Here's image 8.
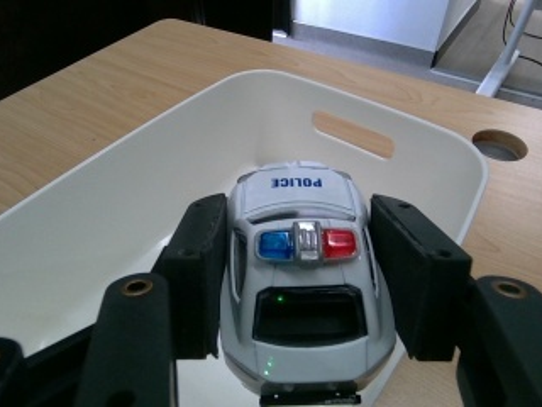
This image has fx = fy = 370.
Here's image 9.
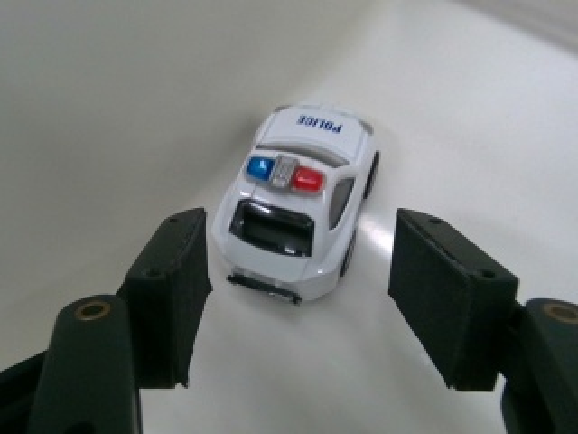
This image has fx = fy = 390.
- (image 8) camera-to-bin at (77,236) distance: 0.24 metres
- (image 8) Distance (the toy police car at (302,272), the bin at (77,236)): 0.21 metres
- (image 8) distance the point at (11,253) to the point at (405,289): 0.22 metres
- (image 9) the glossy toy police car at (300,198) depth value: 0.12 metres
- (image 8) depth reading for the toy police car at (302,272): 0.08 metres
